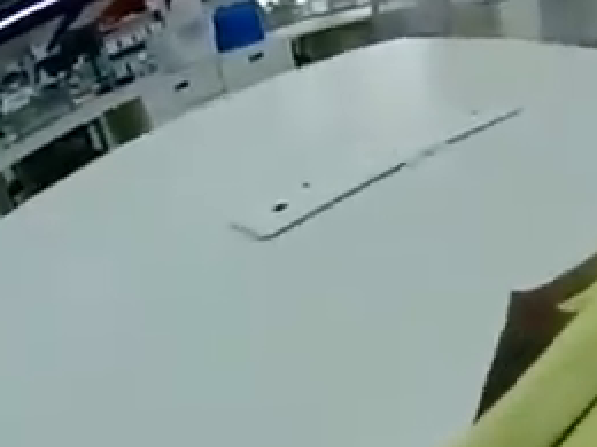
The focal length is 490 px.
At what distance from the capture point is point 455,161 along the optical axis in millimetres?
366

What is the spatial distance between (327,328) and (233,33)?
2520 millimetres

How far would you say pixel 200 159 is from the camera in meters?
0.566

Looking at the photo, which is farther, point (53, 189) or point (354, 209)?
point (53, 189)

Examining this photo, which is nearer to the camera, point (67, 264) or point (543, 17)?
point (67, 264)

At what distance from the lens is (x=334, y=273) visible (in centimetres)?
26.7

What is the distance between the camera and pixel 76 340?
293mm

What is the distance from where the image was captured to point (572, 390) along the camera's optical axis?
0.138 metres

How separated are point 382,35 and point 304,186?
250.3 centimetres

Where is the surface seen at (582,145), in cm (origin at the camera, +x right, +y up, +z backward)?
(22.4, 7.6, -34.8)

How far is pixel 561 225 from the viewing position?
0.251 m

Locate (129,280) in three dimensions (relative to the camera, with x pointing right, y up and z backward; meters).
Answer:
(-0.124, -0.036, -0.341)

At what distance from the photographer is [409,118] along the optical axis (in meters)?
0.495

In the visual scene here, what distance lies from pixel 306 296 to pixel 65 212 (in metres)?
0.460

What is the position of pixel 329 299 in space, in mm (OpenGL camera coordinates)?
(16, -39, -247)

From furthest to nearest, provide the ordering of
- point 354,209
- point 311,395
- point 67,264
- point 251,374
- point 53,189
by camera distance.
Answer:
point 53,189
point 67,264
point 354,209
point 251,374
point 311,395

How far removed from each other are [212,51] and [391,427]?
8.117 feet

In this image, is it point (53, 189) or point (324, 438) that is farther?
point (53, 189)

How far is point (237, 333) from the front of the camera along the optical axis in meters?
0.244

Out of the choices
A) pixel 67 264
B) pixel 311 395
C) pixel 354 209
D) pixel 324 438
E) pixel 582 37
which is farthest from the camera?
pixel 582 37

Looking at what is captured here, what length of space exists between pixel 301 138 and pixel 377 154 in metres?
0.128

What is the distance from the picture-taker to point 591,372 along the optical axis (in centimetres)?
14.2

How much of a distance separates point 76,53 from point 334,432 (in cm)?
623.7
